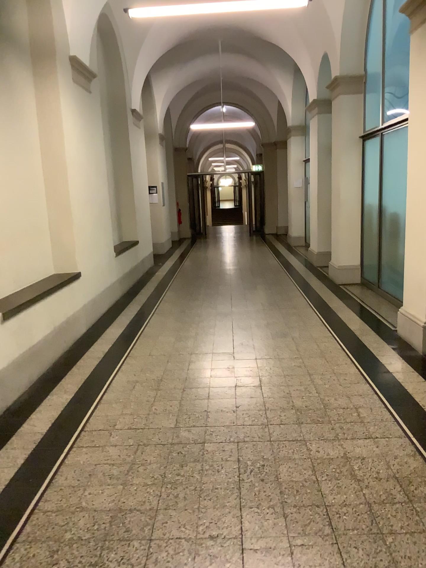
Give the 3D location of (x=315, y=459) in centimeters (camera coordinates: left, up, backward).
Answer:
(-57, -101, -262)

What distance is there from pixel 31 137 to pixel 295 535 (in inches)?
159

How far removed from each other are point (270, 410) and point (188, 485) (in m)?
0.97

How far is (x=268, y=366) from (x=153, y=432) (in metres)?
1.37

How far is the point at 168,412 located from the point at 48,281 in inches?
81.6

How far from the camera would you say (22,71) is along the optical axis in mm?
4465

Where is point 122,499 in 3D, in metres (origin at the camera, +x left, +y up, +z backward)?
(0.45, -1.11, -2.35)

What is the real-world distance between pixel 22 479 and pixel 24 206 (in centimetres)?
264

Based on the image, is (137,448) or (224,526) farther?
(137,448)

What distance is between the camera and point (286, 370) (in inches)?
154

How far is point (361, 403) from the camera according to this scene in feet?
10.6

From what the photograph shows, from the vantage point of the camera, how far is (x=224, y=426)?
9.99ft

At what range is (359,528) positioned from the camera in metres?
2.08

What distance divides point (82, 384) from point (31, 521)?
165 cm

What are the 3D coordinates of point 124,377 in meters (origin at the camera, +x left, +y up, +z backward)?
(0.73, -0.83, -3.92)

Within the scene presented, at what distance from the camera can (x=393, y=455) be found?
2627mm

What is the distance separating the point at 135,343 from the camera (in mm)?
4770

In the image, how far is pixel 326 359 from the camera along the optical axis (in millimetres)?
4125

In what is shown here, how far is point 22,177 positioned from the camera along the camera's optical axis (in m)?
4.38
